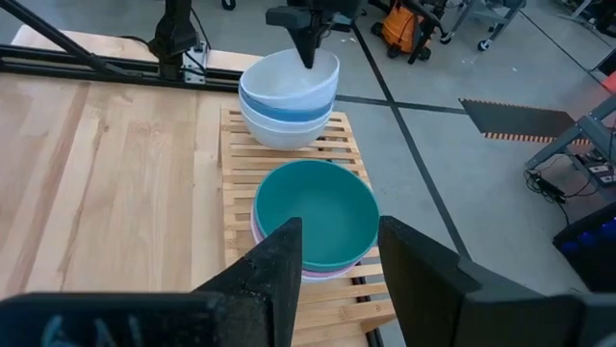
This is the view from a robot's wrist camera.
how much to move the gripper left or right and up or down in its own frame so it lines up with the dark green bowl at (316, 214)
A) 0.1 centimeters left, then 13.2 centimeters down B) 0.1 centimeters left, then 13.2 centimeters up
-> A
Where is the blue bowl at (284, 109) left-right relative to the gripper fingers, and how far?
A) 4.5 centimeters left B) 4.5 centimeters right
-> A
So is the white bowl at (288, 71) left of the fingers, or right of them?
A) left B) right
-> A
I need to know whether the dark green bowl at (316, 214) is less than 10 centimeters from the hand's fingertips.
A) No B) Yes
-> A
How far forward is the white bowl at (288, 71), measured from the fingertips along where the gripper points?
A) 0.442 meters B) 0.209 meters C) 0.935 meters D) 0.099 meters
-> A
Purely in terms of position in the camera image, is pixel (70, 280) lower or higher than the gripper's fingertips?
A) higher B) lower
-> B
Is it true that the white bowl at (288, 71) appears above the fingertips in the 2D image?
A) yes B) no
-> A
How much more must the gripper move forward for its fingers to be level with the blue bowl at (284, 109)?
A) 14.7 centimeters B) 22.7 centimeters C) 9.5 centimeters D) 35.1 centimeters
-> D
